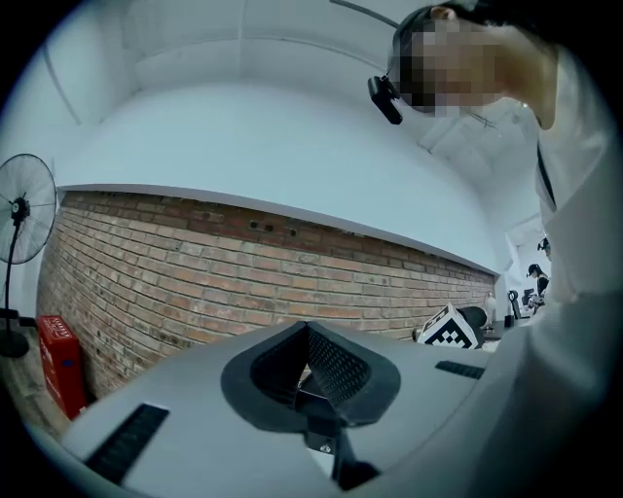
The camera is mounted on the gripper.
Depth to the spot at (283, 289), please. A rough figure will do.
63 cm or so.

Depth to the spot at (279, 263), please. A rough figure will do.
67 cm or so.

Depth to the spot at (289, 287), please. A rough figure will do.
64 cm or so.

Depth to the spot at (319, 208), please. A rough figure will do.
64 cm or so.

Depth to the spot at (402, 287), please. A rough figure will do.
81 cm or so.

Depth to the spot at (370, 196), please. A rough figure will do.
76 cm or so.

